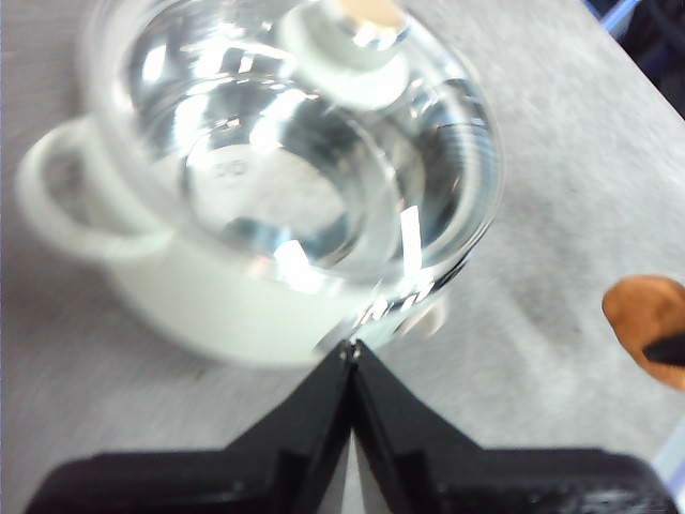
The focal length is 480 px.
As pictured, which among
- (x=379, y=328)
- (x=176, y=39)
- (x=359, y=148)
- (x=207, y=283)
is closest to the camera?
(x=207, y=283)

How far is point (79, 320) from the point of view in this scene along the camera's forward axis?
302mm

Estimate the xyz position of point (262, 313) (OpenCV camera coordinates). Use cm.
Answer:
(-4.4, 2.8, 24.1)

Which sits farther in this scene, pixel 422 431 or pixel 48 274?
pixel 48 274

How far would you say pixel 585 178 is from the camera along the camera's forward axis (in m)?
0.599

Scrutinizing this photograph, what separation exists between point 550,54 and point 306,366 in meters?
0.621

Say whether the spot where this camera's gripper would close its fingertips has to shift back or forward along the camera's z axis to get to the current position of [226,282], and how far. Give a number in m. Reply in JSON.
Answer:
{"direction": "forward", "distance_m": 0.094}

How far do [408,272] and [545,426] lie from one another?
0.245m

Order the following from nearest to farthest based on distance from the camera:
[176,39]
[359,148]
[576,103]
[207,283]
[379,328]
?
[207,283] → [379,328] → [176,39] → [359,148] → [576,103]

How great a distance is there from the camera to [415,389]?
0.373 m

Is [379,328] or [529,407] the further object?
[529,407]

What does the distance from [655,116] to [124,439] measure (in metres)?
0.833

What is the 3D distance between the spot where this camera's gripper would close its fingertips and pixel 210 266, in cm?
11.1

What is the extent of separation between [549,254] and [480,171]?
23.5 centimetres

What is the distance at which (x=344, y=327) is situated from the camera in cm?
25.3

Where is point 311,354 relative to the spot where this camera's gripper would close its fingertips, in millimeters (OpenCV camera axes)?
(-23, 32, 160)

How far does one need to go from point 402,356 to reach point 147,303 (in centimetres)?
19.5

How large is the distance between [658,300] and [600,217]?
26.9cm

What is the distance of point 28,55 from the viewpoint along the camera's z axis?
1.241ft

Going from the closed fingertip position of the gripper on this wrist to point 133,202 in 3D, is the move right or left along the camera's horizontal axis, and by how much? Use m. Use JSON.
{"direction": "left", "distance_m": 0.096}

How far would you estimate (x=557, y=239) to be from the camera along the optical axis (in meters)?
0.524

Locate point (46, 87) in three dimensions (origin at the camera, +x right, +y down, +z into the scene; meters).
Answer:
(-0.231, -0.130, 0.371)

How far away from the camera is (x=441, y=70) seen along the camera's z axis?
345 mm

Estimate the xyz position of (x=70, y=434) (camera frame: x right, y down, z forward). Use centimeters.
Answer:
(-15.7, 9.9, 27.3)

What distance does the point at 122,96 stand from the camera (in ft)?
0.770

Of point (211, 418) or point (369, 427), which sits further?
point (211, 418)

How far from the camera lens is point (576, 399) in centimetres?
43.0
